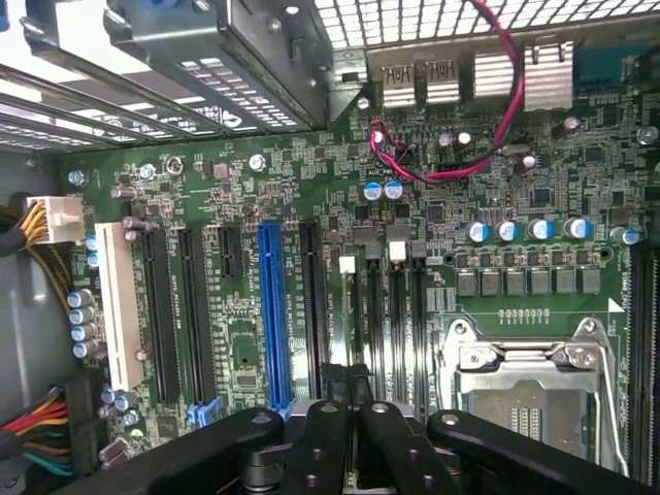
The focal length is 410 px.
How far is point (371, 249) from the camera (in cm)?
17.6
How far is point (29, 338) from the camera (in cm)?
20.3
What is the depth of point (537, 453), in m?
0.085
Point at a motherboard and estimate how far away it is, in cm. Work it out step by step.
Location: (278, 257)
Edges: (75, 279), (630, 279)
Apparent size = 630 − 75 = 555 px
Real size ≈ 27.5 cm
Depth = focal length × real size / apparent size = 410 × 27.5 / 555 = 20.3 cm
